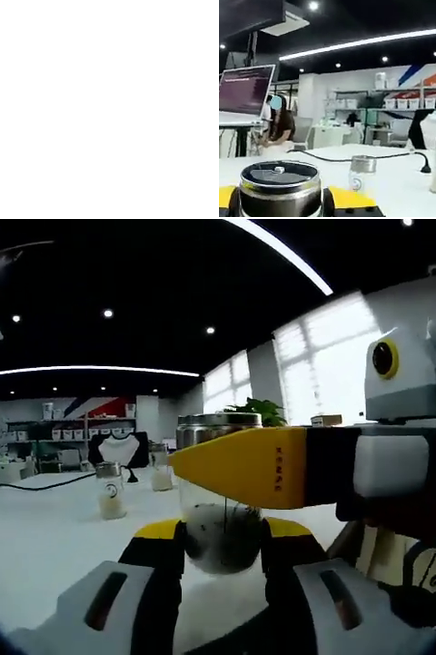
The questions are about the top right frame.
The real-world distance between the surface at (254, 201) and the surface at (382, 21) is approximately 4.33 meters.
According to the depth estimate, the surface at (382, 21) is 3.84 meters from the camera.
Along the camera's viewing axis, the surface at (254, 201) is 0.09 meters out.
